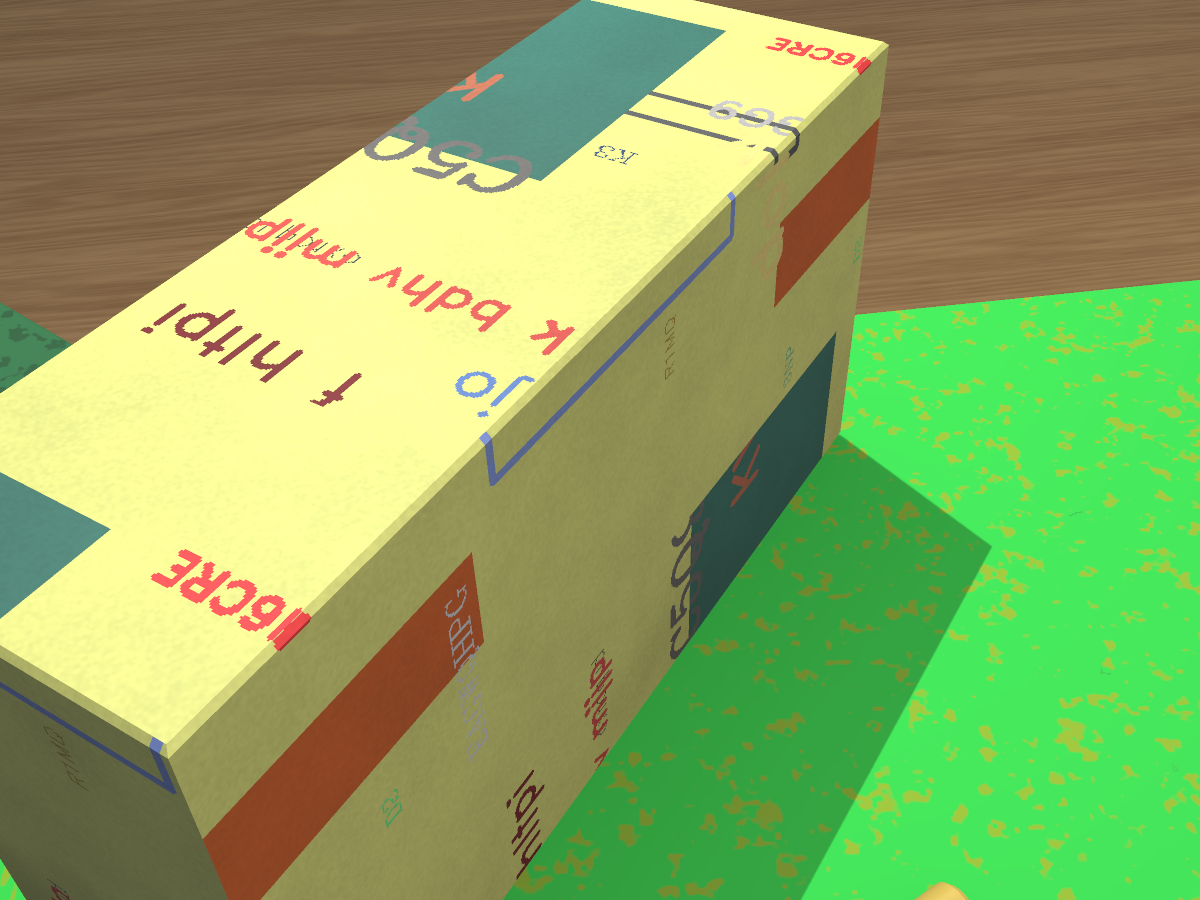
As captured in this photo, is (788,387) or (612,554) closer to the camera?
(612,554)

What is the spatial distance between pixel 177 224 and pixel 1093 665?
210.7cm

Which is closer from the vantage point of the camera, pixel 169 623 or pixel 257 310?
pixel 169 623

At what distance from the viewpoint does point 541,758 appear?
205 millimetres

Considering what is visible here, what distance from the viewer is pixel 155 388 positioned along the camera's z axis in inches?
6.46

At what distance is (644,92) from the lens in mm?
220

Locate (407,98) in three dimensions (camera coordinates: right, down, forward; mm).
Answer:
(-366, -668, 2465)

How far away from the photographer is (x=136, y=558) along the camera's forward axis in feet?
0.465

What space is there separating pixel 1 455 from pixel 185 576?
3.4cm

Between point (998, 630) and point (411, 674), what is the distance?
0.448 ft

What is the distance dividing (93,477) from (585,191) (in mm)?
84

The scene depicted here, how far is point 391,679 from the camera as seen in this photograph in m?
0.155

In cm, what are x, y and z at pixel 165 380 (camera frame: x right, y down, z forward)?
(-5.5, -0.9, 16.5)

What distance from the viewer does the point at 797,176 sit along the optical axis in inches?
8.49

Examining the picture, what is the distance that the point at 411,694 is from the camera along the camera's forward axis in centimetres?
16.1

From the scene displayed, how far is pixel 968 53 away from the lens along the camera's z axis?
8.329ft

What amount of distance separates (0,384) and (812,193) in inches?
6.29

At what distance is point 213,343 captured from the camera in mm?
171

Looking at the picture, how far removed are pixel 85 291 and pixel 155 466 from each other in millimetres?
2019

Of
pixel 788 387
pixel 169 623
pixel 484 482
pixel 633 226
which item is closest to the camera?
pixel 169 623

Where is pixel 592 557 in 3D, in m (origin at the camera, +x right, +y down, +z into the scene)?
(-0.001, 0.016, 0.195)

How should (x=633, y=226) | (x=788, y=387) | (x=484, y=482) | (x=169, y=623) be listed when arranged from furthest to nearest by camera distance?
(x=788, y=387) > (x=633, y=226) > (x=484, y=482) > (x=169, y=623)
